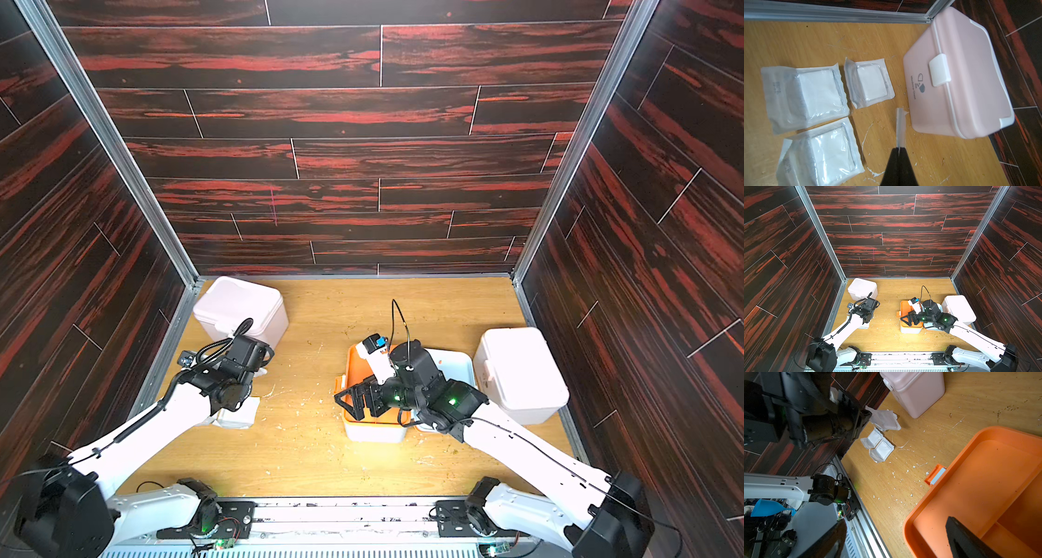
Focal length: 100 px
<question>I'd like to know how much farther the point at (994, 32) is than the pink kit at (961, 72) from where the camera is. Give it in inches. Round it. Tell me briefly.</question>
<answer>Just about 8 inches.</answer>
<question>When you look at this photo, can you tell me which of the two, the point at (867, 42) or the point at (840, 82), is positioned farther away from the camera that took it? Answer in a sentence.</question>
<answer>I'd go with the point at (867, 42).</answer>
<question>Tell which is farther away: the point at (1005, 45) or the point at (785, 98). Tell me briefly.</question>
<answer>Farther: the point at (1005, 45)</answer>
<question>Tell me the distance from the viewpoint to the point at (828, 93). Give it in inches. Round it. Answer in a sentence.</question>
<answer>The camera is 8 inches from the point at (828, 93).</answer>
